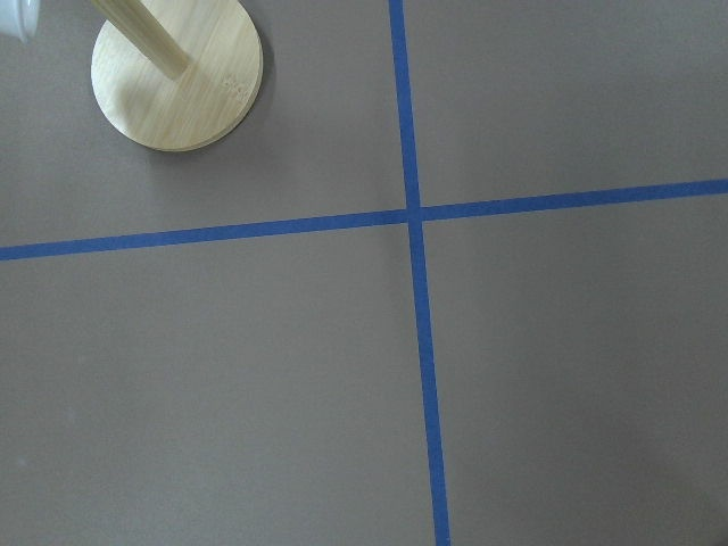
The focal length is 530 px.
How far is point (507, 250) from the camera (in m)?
0.371
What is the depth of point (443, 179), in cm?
37.7
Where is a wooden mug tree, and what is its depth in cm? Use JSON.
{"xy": [175, 63], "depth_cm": 36.8}
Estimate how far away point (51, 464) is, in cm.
39.3
